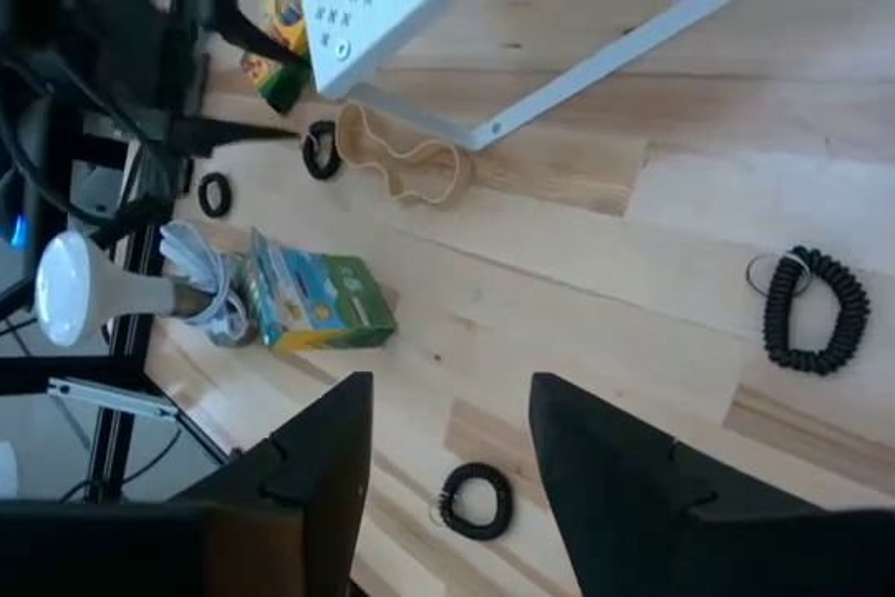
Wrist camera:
**What's the forward offset of the box at (322,309) from the fingertips along the tool axis, in centimeters?**
25.2 cm

**Left or right of the claw is the box at (322,309)?**
left

